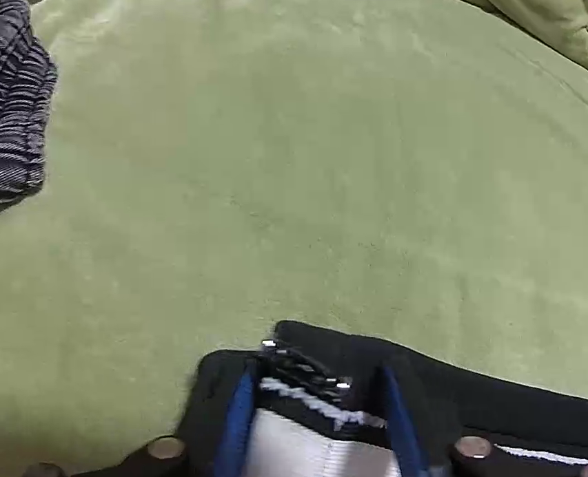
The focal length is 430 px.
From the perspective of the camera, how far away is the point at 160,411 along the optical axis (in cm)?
12.6

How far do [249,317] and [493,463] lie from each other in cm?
10.6

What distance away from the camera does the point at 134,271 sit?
158mm

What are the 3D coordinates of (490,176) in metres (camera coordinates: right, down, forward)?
(0.121, -0.040, 0.242)

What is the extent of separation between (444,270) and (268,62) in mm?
185

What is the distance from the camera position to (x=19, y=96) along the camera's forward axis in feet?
0.650

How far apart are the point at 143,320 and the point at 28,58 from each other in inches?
7.75

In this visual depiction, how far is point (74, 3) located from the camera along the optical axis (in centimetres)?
28.5

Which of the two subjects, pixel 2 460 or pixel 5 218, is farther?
pixel 5 218

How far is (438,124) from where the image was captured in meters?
0.266

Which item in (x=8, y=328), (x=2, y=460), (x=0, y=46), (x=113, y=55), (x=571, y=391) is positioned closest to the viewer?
(x=2, y=460)

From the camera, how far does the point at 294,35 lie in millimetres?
311

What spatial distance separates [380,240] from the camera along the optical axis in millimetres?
191

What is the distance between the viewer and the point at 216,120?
0.738 feet

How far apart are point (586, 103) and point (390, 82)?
28.6cm

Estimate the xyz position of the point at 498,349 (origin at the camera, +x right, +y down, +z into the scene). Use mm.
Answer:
(88, 47, 163)

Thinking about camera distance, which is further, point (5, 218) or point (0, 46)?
point (0, 46)

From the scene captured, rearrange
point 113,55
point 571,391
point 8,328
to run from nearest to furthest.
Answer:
point 8,328 < point 571,391 < point 113,55

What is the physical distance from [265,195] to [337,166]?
0.045 m

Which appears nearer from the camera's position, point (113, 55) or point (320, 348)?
point (320, 348)

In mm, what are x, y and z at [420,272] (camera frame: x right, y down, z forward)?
(56, 15, 183)

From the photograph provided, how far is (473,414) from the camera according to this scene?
0.402 ft

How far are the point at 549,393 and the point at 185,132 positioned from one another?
208mm
